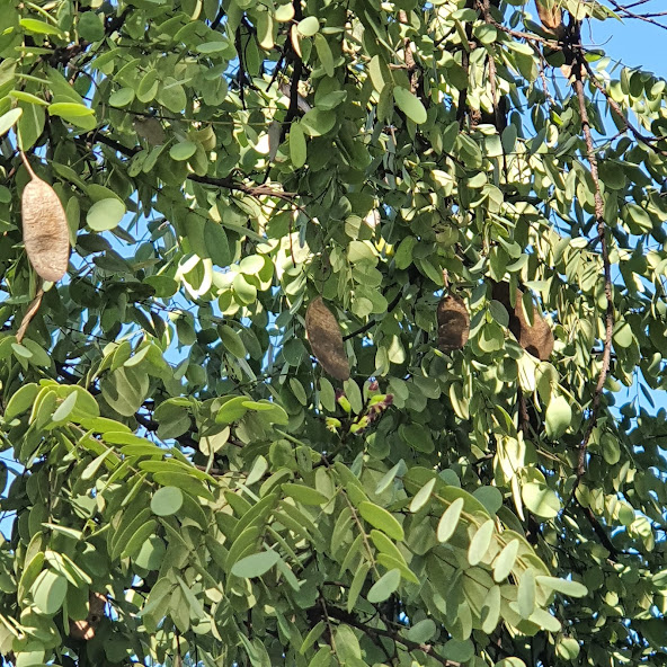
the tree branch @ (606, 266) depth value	1.82 m
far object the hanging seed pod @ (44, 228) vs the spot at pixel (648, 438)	the spot at pixel (648, 438)
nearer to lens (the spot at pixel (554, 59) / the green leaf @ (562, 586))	the green leaf @ (562, 586)
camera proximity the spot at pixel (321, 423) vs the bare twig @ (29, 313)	the bare twig @ (29, 313)
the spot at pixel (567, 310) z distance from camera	2.06 m
